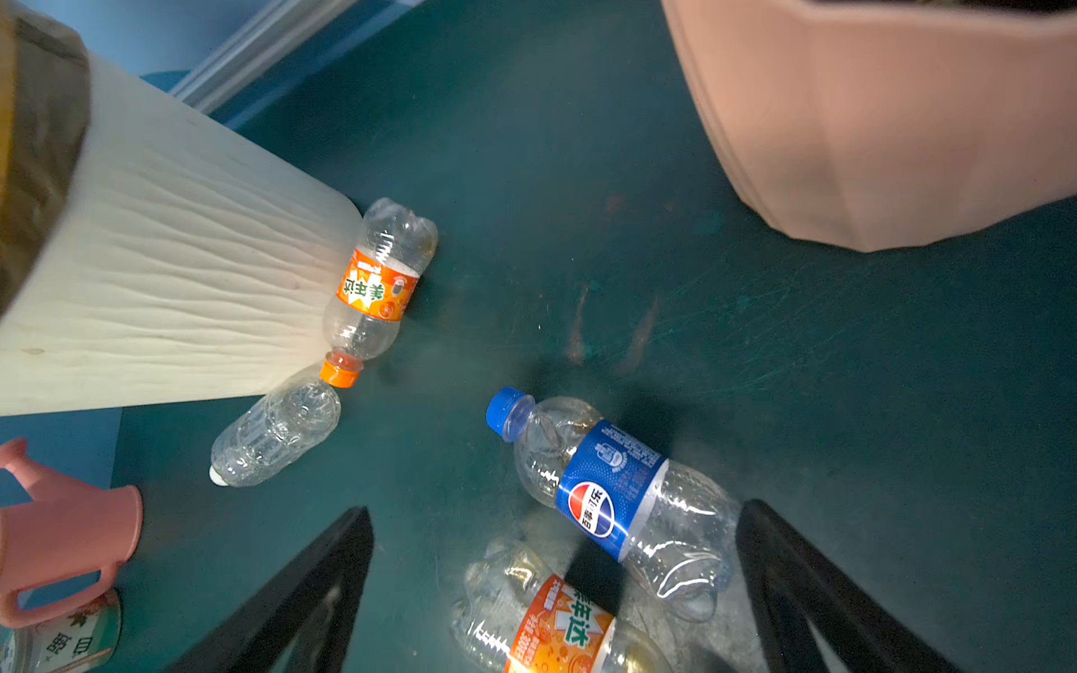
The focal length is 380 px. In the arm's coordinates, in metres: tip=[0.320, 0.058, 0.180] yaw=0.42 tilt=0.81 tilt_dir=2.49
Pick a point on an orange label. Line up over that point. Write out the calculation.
Orange label: pixel (566, 625)
Spot straight below the gripper: (640, 457)
Error right in the image ≈ -0.044 m
Error up in the image ≈ -0.082 m
Image right, in the arm's axes = (cos(yaw), sin(yaw)) = (cos(0.42), sin(0.42)) = (0.913, 0.408)
Image up, in the arm's axes = (-sin(yaw), cos(yaw)) = (-0.408, 0.913)
Move = error right · image right + error up · image up = -0.044 · (0.913, 0.408) + (-0.082) · (-0.408, 0.913) = (-0.007, -0.093) m
Goal = tip + move = (0.320, 0.058) + (-0.007, -0.093) = (0.313, -0.035) m
Distance to move = √((-0.007)² + (-0.093)²) = 0.093 m
Already lined up (within 0.02 m)? 0.093 ≥ 0.02, so no
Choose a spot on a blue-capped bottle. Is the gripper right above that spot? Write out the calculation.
Blue-capped bottle: pixel (648, 508)
Spot straight below the gripper: (640, 457)
Error right in the image ≈ 0.005 m
Error up in the image ≈ -0.021 m
Image right, in the arm's axes = (cos(yaw), sin(yaw)) = (cos(0.42), sin(0.42)) = (0.913, 0.408)
Image up, in the arm's axes = (-sin(yaw), cos(yaw)) = (-0.408, 0.913)
Move = error right · image right + error up · image up = 0.005 · (0.913, 0.408) + (-0.021) · (-0.408, 0.913) = (0.013, -0.017) m
Goal = tip + move = (0.320, 0.058) + (0.013, -0.017) = (0.333, 0.041) m
Distance to move = √(0.013² + (-0.017)²) = 0.021 m
Lined up (within 0.02 m)? 0.021 ≥ 0.02, so no
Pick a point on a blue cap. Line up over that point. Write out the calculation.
Blue cap: pixel (506, 398)
Spot straight below the gripper: (640, 457)
Error right in the image ≈ -0.087 m
Error up in the image ≈ 0.029 m
Image right, in the arm's axes = (cos(yaw), sin(yaw)) = (cos(0.42), sin(0.42)) = (0.913, 0.408)
Image up, in the arm's axes = (-sin(yaw), cos(yaw)) = (-0.408, 0.913)
Move = error right · image right + error up · image up = -0.087 · (0.913, 0.408) + 0.029 · (-0.408, 0.913) = (-0.091, -0.009) m
Goal = tip + move = (0.320, 0.058) + (-0.091, -0.009) = (0.229, 0.049) m
Distance to move = √((-0.091)² + (-0.009)²) = 0.091 m
Already lined up (within 0.02 m)? 0.091 ≥ 0.02, so no
